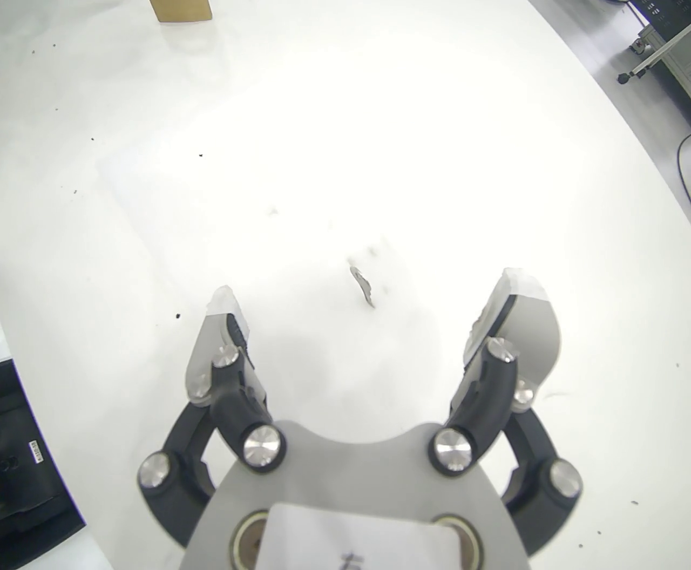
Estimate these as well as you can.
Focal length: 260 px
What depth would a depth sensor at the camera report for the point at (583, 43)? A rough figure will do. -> Approx. 157 cm
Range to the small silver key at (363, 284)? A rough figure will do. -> Approx. 17 cm
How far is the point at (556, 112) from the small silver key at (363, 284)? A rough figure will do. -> Approx. 27 cm
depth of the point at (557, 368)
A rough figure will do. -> Approx. 18 cm
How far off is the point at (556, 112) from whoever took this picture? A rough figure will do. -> Approx. 25 cm
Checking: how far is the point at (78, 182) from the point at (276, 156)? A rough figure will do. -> Approx. 13 cm
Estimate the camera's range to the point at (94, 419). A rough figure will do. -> Approx. 13 cm
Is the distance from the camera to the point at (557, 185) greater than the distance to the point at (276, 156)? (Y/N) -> Y
